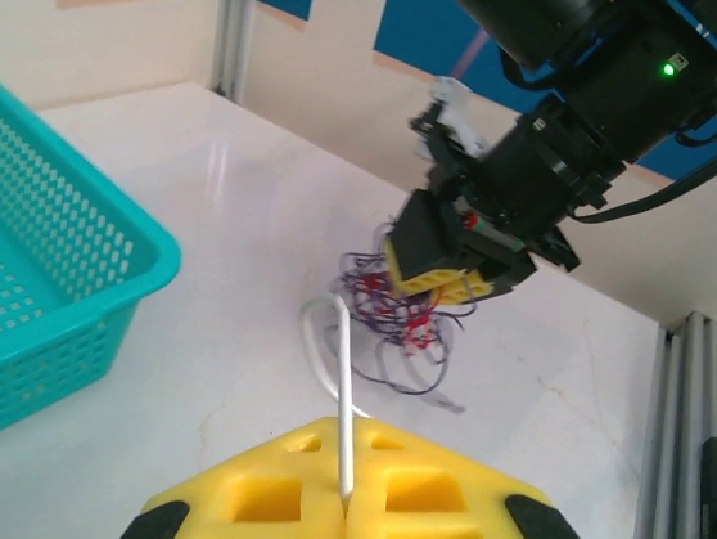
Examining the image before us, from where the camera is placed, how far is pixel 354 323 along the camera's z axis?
0.429 m

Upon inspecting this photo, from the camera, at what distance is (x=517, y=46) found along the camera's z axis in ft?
0.789

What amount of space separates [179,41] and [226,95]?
4.68 inches

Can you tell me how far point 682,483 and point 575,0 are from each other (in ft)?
1.170

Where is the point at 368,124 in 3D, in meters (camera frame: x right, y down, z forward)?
(0.013, -0.207, 0.715)

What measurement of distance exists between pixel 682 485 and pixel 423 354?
21.3 cm

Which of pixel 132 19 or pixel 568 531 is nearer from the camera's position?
pixel 568 531

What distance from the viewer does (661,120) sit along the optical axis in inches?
9.11

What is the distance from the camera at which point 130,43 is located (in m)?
0.628

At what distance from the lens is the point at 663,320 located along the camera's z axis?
0.618 meters

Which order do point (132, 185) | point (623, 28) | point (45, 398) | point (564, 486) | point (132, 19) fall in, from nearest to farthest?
1. point (623, 28)
2. point (45, 398)
3. point (564, 486)
4. point (132, 185)
5. point (132, 19)

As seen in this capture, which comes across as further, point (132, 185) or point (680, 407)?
point (132, 185)

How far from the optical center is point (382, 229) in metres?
0.559

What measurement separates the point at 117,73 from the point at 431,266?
562mm

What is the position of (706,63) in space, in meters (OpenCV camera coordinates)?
(0.147, -0.087, 0.215)

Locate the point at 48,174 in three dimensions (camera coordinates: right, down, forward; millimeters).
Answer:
(-216, -66, 340)

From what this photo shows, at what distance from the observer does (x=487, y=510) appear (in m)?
0.063

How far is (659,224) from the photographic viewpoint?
22.72 inches

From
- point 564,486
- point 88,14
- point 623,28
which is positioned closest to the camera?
point 623,28

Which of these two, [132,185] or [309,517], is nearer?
[309,517]

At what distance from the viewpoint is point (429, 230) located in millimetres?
286

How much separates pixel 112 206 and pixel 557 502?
1.143 feet

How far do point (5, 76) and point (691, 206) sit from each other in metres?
0.755
